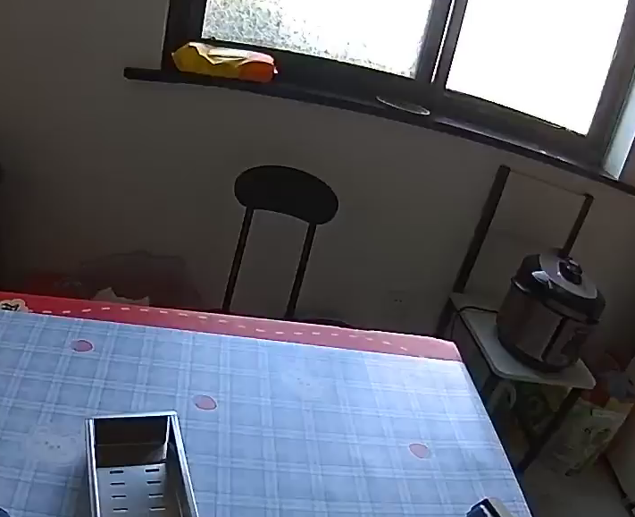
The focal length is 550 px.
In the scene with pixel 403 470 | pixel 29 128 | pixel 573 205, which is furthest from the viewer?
pixel 573 205

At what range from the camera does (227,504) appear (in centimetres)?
51.2

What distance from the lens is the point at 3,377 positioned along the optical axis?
575 mm

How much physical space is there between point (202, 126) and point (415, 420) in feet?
3.152

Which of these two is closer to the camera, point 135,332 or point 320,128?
point 135,332

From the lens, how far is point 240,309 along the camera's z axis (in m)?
1.588

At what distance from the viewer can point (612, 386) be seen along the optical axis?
172.2 centimetres

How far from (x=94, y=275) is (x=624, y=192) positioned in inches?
66.81

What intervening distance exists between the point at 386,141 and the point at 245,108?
386 millimetres

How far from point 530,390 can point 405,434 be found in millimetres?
1248

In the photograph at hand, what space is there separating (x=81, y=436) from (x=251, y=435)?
195 mm

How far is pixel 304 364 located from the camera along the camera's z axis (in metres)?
0.742

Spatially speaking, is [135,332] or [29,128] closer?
[135,332]

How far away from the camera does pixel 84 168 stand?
1.345 m

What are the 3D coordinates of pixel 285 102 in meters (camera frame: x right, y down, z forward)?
(-0.073, -0.401, 1.371)

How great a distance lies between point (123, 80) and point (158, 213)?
0.378 metres

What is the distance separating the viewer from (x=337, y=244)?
1.596 metres

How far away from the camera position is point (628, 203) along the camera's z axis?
5.497 feet

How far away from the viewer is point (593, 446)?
5.611ft

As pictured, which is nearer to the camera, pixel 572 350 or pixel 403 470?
pixel 403 470

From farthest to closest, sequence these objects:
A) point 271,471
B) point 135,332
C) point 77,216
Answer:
point 77,216 → point 135,332 → point 271,471

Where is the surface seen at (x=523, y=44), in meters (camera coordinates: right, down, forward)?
(0.648, -0.673, 1.532)

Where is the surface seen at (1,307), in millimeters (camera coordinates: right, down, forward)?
(-445, 58, 686)
